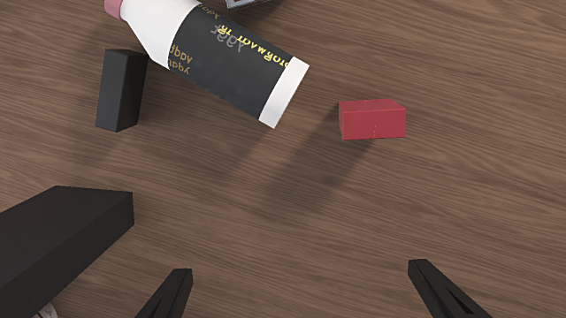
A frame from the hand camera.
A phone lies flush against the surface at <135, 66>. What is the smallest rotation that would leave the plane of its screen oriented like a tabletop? 90 deg
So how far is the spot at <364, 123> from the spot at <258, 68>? 92 mm
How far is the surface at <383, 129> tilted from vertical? 90 deg
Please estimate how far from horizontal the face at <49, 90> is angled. 0 deg
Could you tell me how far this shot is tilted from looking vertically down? 17 deg
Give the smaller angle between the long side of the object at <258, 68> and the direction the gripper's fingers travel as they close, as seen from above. 31 deg
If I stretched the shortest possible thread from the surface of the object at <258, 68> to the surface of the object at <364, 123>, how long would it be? 39 mm
